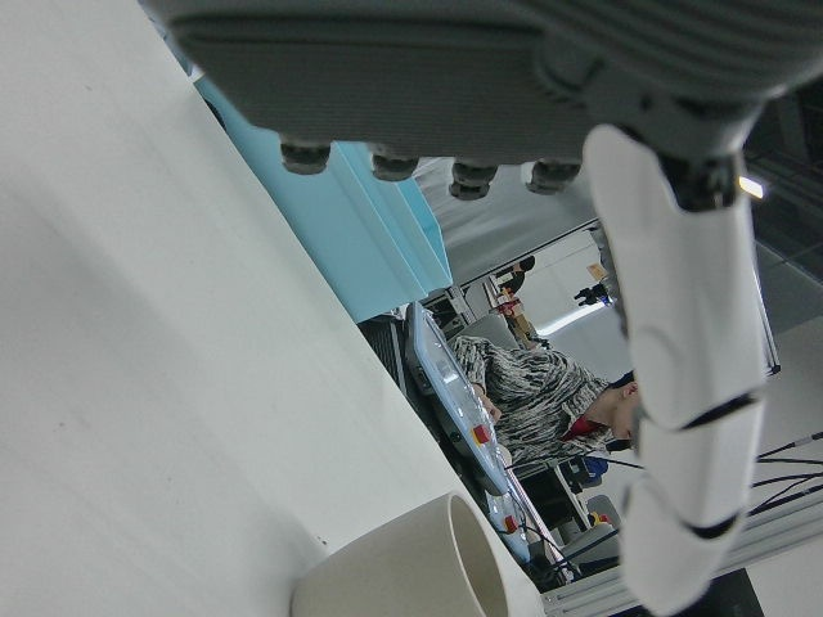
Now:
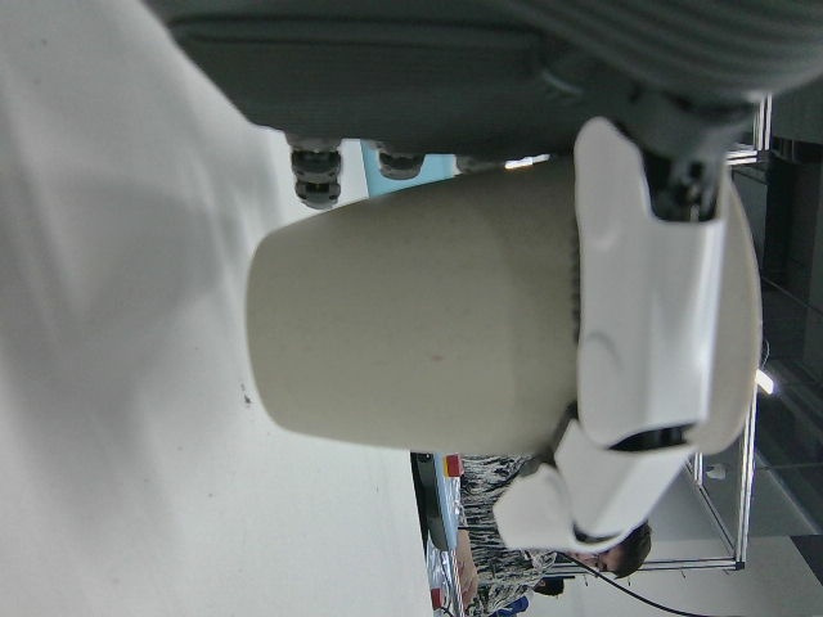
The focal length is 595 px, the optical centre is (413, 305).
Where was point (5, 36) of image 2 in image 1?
[158, 494]
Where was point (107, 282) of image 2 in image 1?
[240, 556]
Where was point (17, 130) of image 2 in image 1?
[181, 530]
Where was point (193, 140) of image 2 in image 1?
[233, 427]
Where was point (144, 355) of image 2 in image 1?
[269, 573]
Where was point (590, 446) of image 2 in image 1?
on the gripper
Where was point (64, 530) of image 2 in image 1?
out of view
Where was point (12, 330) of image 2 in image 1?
out of view
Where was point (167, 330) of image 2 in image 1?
[272, 549]
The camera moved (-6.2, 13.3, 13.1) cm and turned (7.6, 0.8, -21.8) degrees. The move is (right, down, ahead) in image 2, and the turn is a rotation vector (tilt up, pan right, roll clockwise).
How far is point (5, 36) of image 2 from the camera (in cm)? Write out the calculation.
In image 1: (158, 494)
Lens distortion: small
Corrected for the turn = (158, 494) rotated by (-7.6, -0.8, 21.8) degrees = (68, 467)
Parallax in y = 467 − 36 = 431 px
Pixels from centre = 467 − 305 = 162 px
Depth = (focal length × move down − pixels from centre × move ahead) / parallax = (595 × 13.3 − 162 × 13.1) / 431 = (7913.5 − 2122.2) / 431 = 5791.3 / 431 = 13.4 cm
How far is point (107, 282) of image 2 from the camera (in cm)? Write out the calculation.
In image 1: (240, 556)
Lens distortion: small
Corrected for the turn = (240, 556) rotated by (-7.6, -0.8, 21.8) degrees = (119, 563)
Parallax in y = 563 − 282 = 281 px
Pixels from centre = 563 − 305 = 258 px
Depth = (focal length × move down − pixels from centre × move ahead) / parallax = (595 × 13.3 − 258 × 13.1) / 281 = (7913.5 − 3379.8) / 281 = 4533.7 / 281 = 16.1 cm
